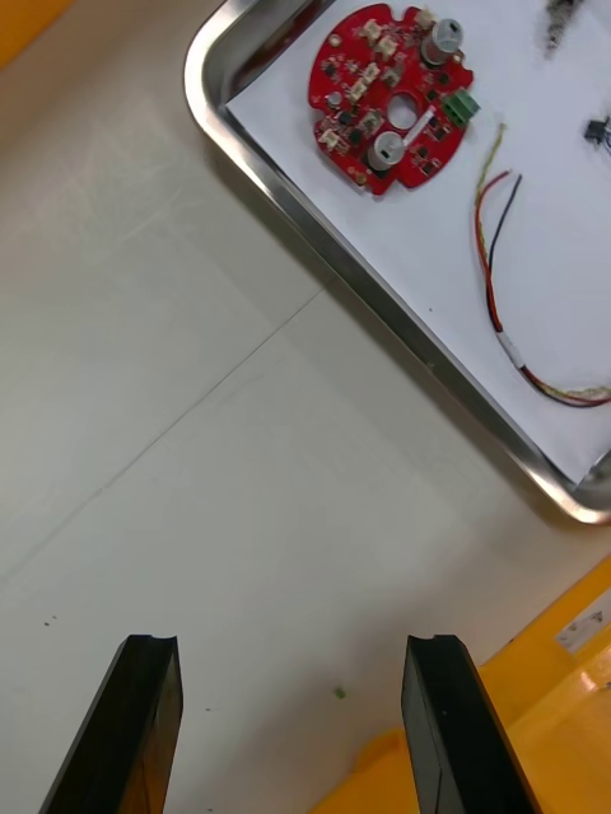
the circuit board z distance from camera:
263 mm
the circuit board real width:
91 mm
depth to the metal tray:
264 mm
